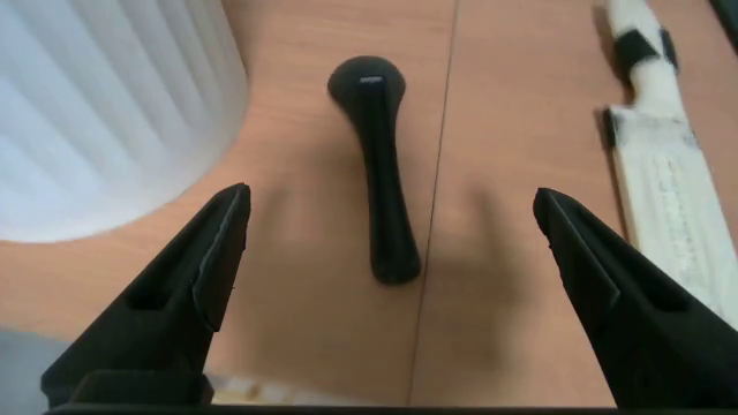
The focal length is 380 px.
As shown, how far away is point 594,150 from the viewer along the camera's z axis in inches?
10.35

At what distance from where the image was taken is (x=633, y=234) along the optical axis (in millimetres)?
211

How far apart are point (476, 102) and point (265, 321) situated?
0.726 feet

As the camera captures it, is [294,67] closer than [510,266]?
No

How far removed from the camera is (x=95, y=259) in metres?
0.202

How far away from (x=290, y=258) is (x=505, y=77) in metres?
0.229

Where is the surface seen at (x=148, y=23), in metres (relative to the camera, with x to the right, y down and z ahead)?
(-0.083, -0.070, 0.142)

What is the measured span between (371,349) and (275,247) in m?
0.077

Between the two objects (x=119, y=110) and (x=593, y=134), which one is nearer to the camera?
(x=119, y=110)

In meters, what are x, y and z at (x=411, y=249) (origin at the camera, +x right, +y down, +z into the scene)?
(0.024, 0.023, 0.205)

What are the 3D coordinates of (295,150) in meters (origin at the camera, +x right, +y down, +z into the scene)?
(-0.048, -0.039, 0.255)

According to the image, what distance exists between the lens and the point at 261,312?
0.192m

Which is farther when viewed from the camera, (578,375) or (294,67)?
(294,67)

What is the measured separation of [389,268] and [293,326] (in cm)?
5.7

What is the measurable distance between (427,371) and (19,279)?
0.216 metres

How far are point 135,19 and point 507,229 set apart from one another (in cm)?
20.9

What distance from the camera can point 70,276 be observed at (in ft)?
0.646

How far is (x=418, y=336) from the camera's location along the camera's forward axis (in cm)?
19.0

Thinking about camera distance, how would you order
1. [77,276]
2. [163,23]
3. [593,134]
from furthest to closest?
1. [593,134]
2. [77,276]
3. [163,23]

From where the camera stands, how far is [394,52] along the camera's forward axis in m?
0.323

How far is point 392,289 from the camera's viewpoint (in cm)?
20.3

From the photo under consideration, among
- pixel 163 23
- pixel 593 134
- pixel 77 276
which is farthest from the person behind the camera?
pixel 593 134

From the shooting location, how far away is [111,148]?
158 mm
